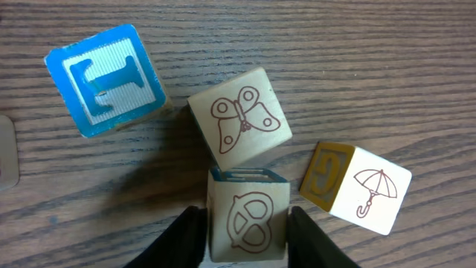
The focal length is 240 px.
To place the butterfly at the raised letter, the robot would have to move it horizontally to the left in the image.
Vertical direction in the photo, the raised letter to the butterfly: down.
